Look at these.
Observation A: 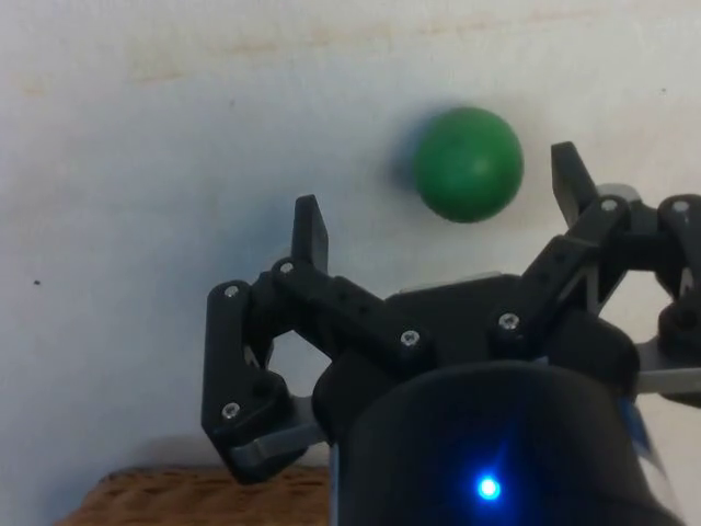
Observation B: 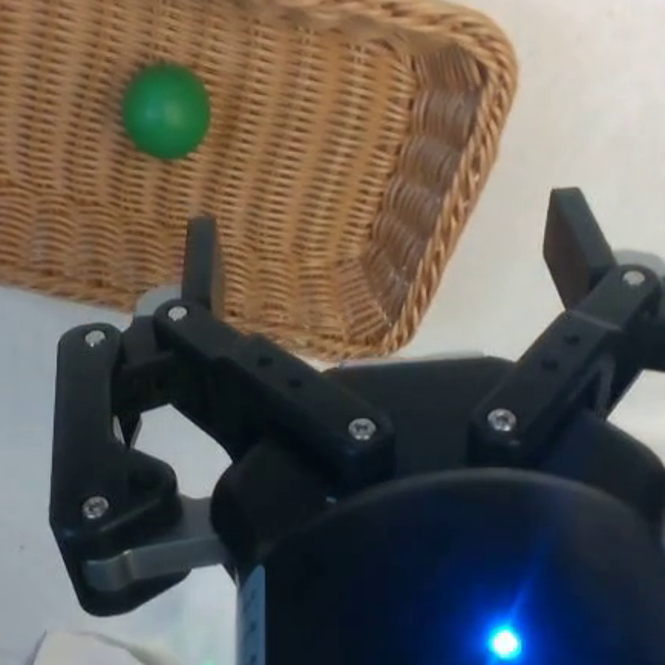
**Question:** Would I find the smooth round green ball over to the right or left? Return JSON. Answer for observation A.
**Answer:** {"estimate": "right"}

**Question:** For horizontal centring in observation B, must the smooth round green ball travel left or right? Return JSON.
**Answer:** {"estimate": "right"}

